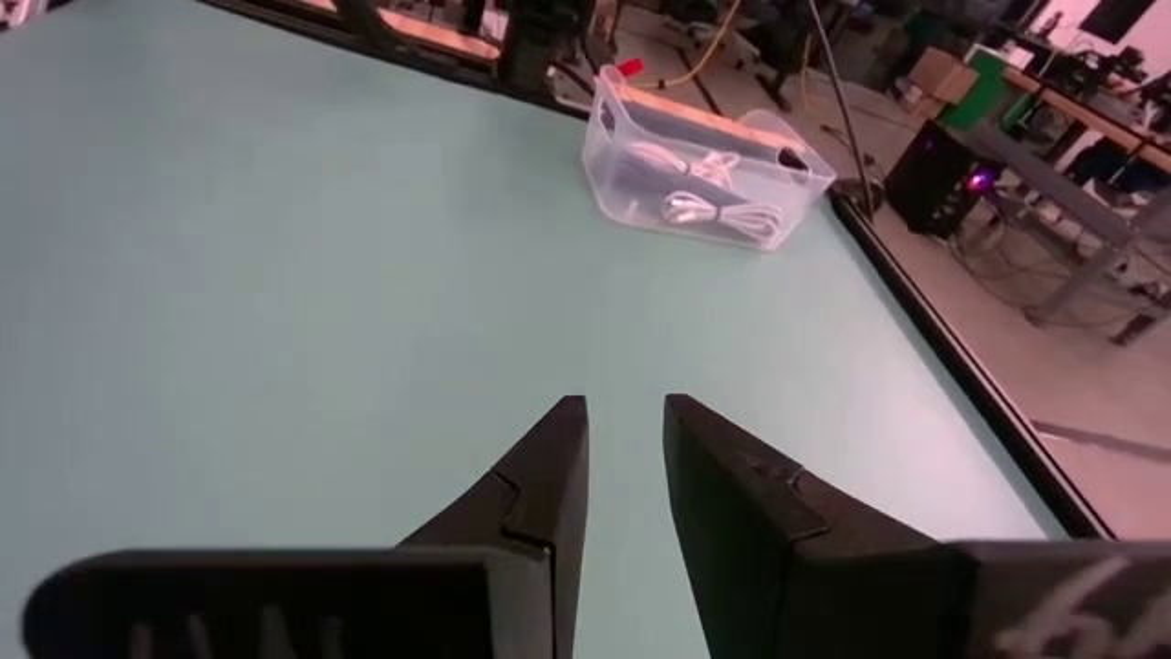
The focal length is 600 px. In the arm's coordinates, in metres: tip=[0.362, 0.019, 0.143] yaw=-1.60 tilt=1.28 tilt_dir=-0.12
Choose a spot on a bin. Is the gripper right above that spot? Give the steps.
Bin: at (630, 134)
Spot straight below the gripper: below the image
Error right in the image ≈ 0.050 m
Error up in the image ≈ 0.377 m
Image right, in the arm's axes = (cos(yaw), sin(yaw)) = (cos(-1.60), sin(-1.60)) = (-0.029, -1.000)
Image up, in the arm's axes = (-sin(yaw), cos(yaw)) = (1.000, -0.029)
Move = error right × image right + error up × image up = 0.050 × (-0.029, -1.000) + 0.377 × (1.000, -0.029) = (0.376, -0.061) m
Goal = tip + move = (0.362, 0.019) + (0.376, -0.061) = (0.738, -0.042) m
Distance to move = √(0.376² + (-0.061)²) = 0.381 m
Lined up (within 0.02 m)? 0.381 ≥ 0.02, so no
